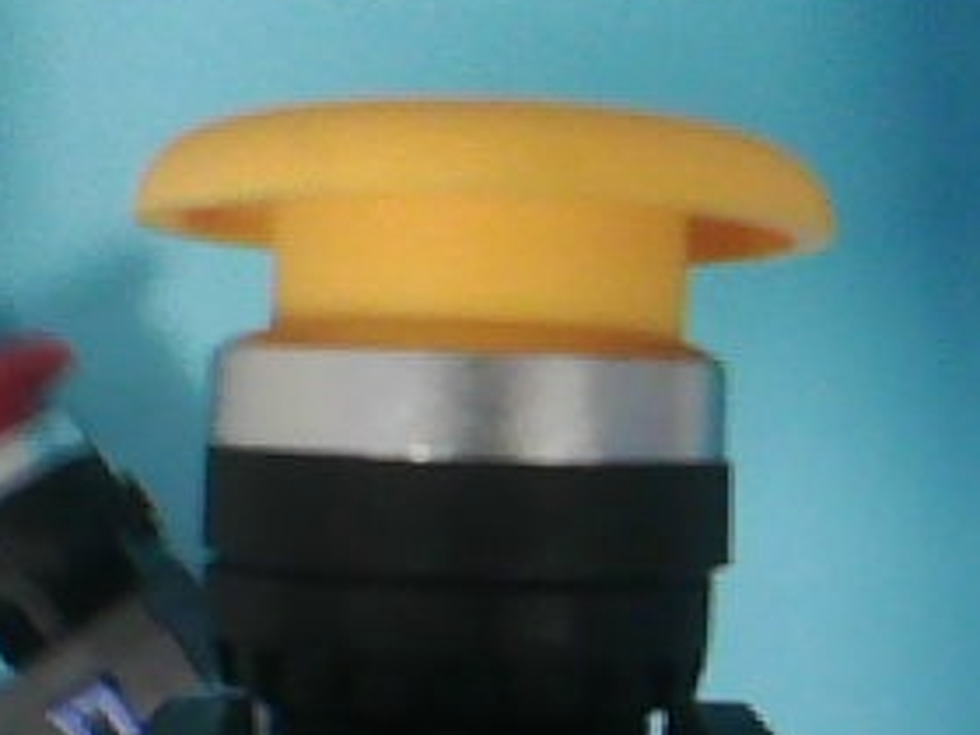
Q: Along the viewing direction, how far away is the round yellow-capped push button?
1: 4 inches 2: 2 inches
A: 1
